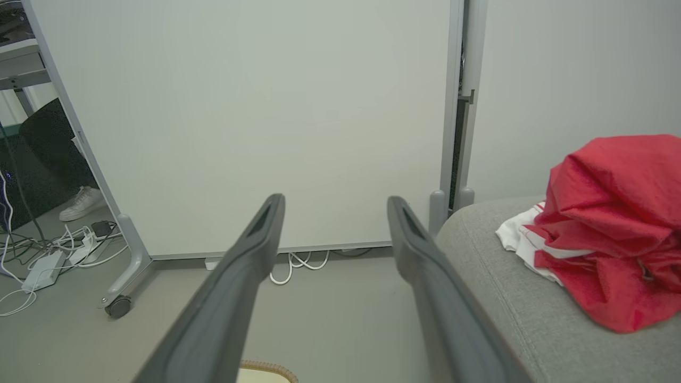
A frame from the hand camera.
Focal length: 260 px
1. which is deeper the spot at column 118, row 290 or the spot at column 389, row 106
the spot at column 118, row 290
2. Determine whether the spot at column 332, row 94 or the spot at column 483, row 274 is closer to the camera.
the spot at column 483, row 274
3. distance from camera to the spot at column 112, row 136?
about 69.7 centimeters
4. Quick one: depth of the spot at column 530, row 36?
about 56.1 centimeters
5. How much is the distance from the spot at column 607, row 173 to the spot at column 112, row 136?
about 99.0 centimeters
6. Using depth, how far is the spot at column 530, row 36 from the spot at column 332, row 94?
about 46.3 centimeters
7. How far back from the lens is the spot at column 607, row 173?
about 22.1 centimeters
